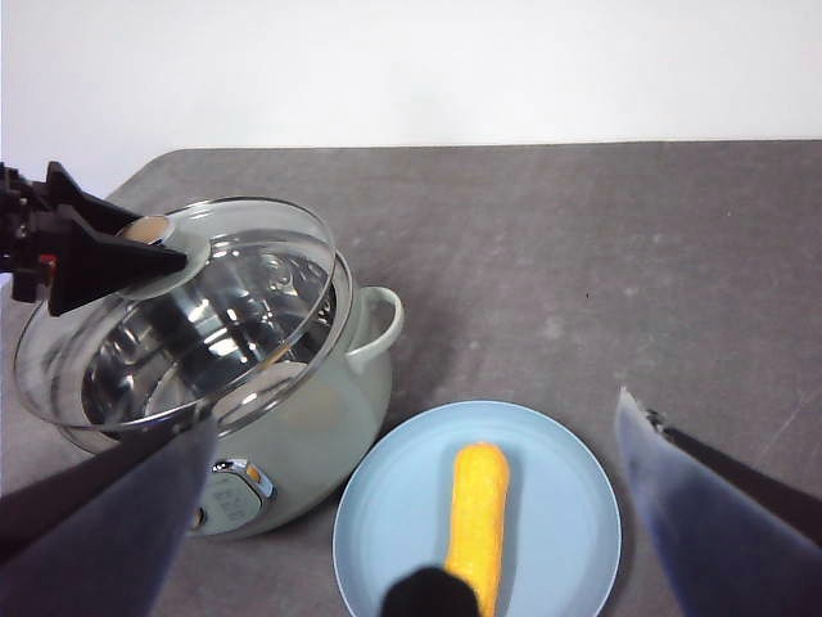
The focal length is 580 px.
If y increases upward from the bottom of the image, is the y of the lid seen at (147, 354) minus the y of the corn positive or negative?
Positive
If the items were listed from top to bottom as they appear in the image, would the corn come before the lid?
No
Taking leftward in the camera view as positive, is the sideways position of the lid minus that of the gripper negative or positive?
Positive
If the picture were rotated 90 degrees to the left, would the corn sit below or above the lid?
Above
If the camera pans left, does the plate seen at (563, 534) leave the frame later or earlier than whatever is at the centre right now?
Earlier
